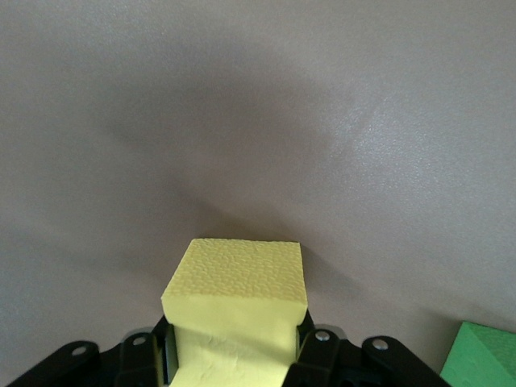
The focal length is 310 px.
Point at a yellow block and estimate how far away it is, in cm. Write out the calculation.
Location: (234, 300)
Edge pixels: (164, 312), (305, 312)
Apparent size = 305 - 164 = 141 px
Physical size ~ 5.6 cm
Depth = focal length * physical size / apparent size = 310 * 5.6 / 141 = 12.3 cm
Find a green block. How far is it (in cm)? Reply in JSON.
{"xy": [480, 360], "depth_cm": 16.1}
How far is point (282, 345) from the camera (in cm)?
12.6
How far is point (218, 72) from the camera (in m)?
0.155
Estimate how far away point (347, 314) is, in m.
0.183
